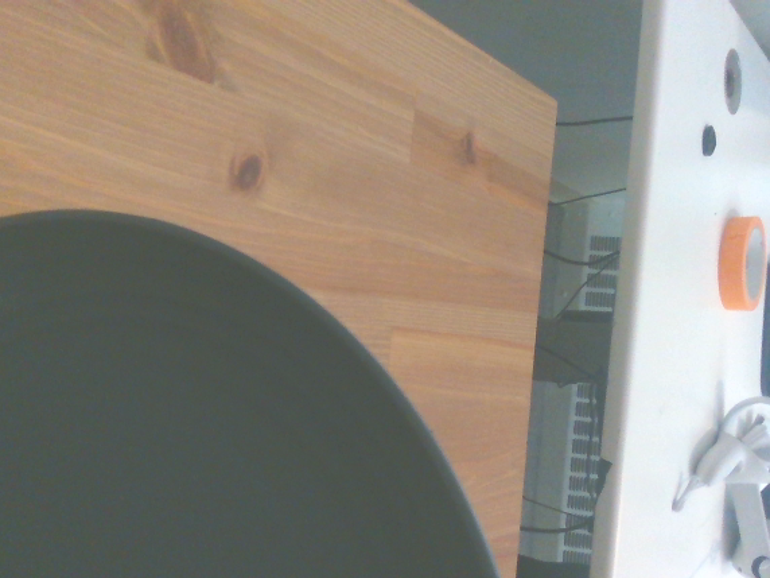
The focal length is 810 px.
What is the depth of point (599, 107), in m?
1.389
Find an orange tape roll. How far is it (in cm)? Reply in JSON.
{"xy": [743, 263], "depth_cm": 87.8}
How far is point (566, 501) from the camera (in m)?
2.221
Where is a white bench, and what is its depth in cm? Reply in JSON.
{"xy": [676, 338], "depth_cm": 79.0}
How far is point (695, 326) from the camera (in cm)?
83.2
